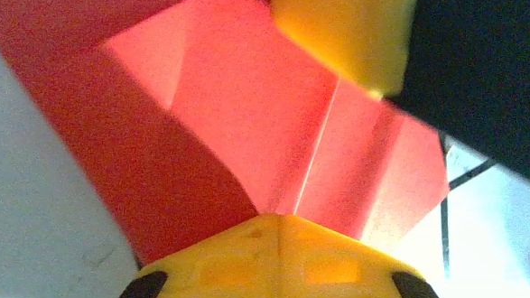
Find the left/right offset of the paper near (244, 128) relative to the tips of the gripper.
7 millimeters to the left

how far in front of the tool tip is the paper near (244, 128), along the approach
6 millimeters

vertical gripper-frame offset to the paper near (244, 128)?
28 millimeters up

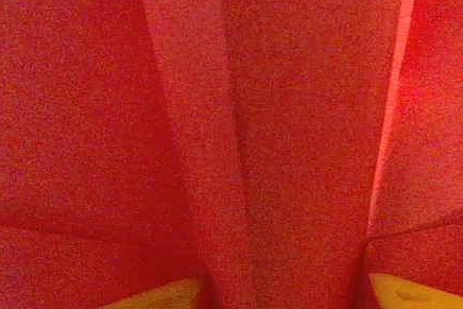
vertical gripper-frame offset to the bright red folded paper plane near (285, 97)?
49 millimeters up

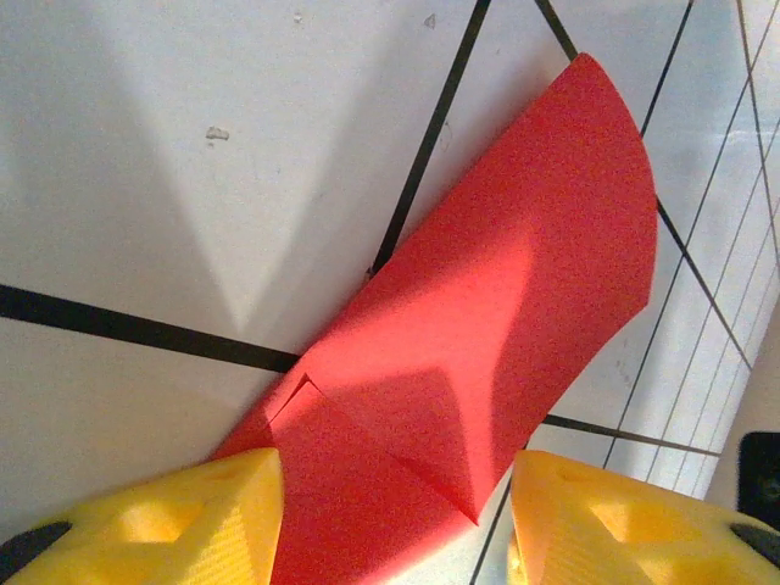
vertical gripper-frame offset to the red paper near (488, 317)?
14 millimeters up

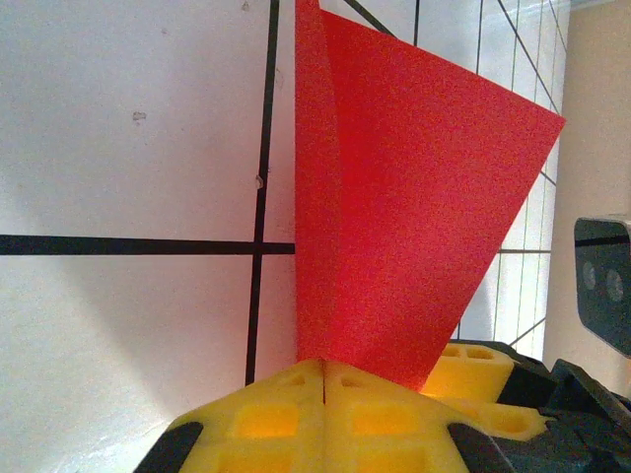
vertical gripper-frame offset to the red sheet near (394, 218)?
24 millimeters up

